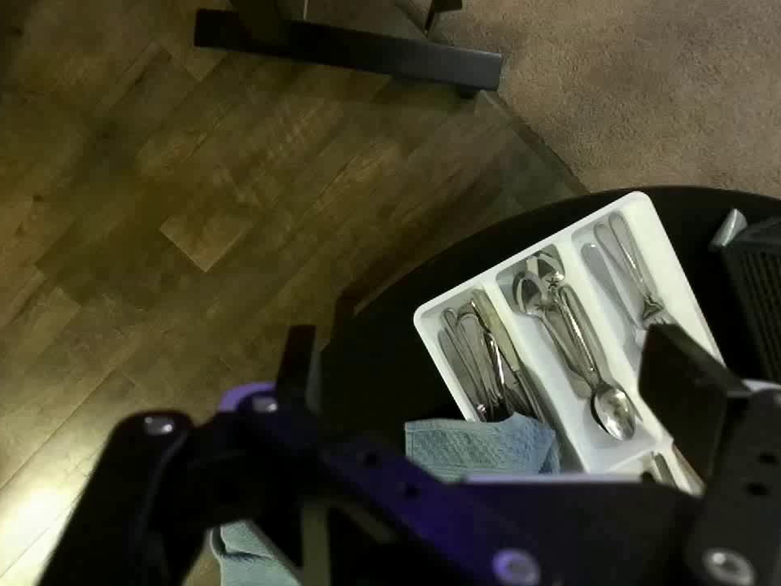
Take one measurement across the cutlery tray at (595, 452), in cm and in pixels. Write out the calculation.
Real span ≈ 26.4 cm
Edge pixels: (525, 249), (640, 471)
Span in pixels = √((640 - 525)² + (471 - 249)²) = 250 px
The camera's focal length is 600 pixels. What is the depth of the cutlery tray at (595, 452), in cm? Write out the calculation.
Distance from the camera = focal length × real span / span in pixels = 600 × 26.4 / 250 = 63.4 cm
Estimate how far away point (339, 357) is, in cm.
67.0
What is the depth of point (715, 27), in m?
1.25
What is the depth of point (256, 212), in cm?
135.3
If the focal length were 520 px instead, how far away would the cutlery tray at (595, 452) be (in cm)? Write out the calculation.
Distance from the camera = focal length × real span / span in pixels = 520 × 26.4 / 250 = 54.9 cm
